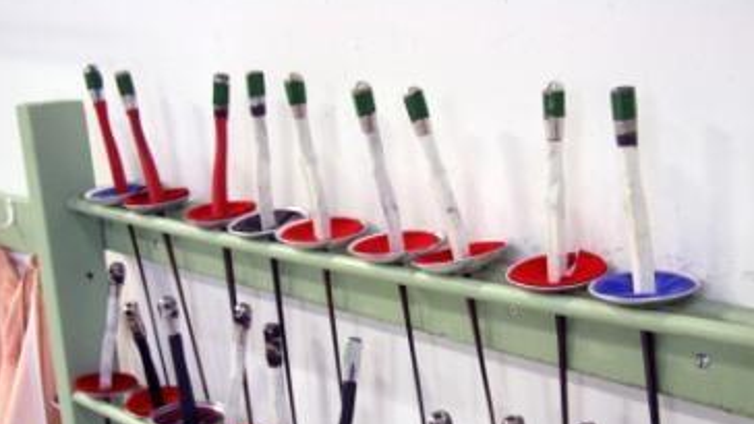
Give an estimate of the distance between the red foil handle located at <220, 170> and the spot at pixel <572, 5>. (in metres) Digits only. -> 0.58
Give an estimate of the distance between the spot at pixel <481, 178> and the white tape wrapping located at <639, 226>. (in metres) Digits only. -> 0.29
Give an estimate of the distance between the spot at pixel <626, 50> and the spot at pixel <467, 135>. (in metres) Digits only. -> 0.25
Would you say the white tape wrapping located at <639, 226> or the red foil handle located at <220, 170> is farther from the camera? -> red foil handle
How much distance separates the camera from the spot at pixel <467, 135> (metres)? Digits only. -> 1.83
Give me the depth of the spot at pixel <481, 178>. (in metres) Digits only. -> 1.83
